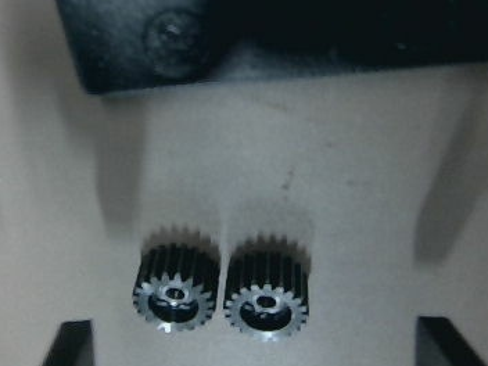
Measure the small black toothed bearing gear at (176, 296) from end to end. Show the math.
Physical size ≈ 2.3 cm
Opposite edges: (176, 244), (176, 330)
Size in the image = 330 − 244 = 86 px
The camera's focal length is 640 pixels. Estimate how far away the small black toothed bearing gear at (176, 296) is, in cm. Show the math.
Depth = focal length × physical size ÷ size in the image = 640 × 2.3 ÷ 86 = 17.1 cm
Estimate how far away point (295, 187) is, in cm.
16.1
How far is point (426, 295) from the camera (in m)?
0.176
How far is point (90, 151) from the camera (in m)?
0.162
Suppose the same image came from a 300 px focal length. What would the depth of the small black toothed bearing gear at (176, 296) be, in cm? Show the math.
Depth = focal length × physical size ÷ size in the image = 300 × 2.3 ÷ 86 = 8.0 cm
